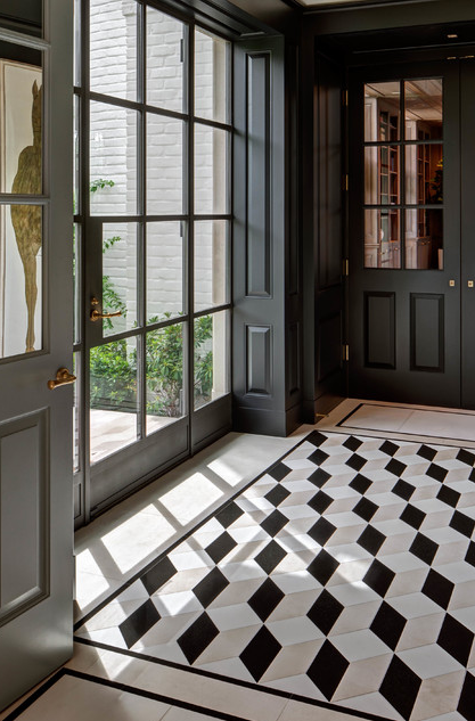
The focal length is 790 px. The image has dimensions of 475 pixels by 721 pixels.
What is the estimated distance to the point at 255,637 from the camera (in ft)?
8.40

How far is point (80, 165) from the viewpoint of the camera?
321 cm

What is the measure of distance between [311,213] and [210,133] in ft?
2.89

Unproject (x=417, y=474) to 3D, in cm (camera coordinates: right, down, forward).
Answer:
(92, 58, 413)

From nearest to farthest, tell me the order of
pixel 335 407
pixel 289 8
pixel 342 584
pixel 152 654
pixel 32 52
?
1. pixel 32 52
2. pixel 152 654
3. pixel 342 584
4. pixel 289 8
5. pixel 335 407

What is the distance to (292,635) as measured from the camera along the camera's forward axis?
8.46 feet

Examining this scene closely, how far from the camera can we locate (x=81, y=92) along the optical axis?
3.14 m

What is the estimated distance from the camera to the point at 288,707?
87.3 inches

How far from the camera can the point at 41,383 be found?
2.20 metres

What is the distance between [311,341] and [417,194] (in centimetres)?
134

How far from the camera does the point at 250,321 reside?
477 centimetres

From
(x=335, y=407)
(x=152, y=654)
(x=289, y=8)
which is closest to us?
(x=152, y=654)

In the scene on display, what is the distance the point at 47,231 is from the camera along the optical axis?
2156 mm

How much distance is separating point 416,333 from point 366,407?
2.06ft

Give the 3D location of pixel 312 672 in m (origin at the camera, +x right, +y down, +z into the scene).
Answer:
(0.22, 0.90, 2.38)

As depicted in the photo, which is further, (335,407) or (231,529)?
(335,407)

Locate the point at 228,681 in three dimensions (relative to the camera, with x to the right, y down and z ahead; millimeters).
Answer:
(-27, 907, 2327)

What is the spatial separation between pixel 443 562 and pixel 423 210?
2.97 metres

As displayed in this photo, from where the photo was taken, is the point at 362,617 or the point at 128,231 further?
the point at 128,231

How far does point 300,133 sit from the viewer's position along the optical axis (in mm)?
4798

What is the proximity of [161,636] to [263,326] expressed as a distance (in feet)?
8.09

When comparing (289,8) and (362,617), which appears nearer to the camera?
(362,617)

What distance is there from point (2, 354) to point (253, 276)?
279 centimetres
